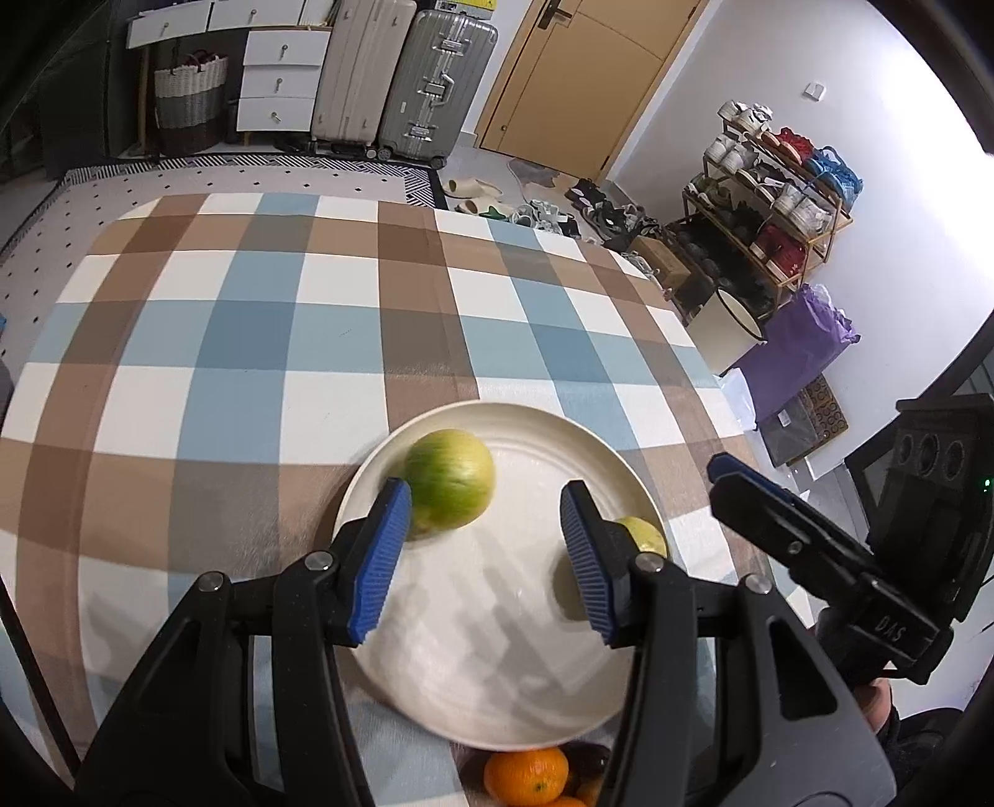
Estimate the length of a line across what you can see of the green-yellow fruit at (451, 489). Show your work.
Physical size ≈ 4.6 cm
Edge pixels: (440, 430), (459, 526)
Size in the image = √((459 - 440)² + (526 - 430)²) = 98 px
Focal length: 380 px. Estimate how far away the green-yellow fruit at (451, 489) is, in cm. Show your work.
Distance from the camera = focal length · physical size / size in the image = 380 · 4.6 / 98 = 17.8 cm
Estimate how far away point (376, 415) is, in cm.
22.6
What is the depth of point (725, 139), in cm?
111.8
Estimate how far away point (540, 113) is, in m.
1.797
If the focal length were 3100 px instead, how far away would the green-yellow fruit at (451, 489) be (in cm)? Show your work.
Distance from the camera = focal length · physical size / size in the image = 3100 · 4.6 / 98 = 145.5 cm
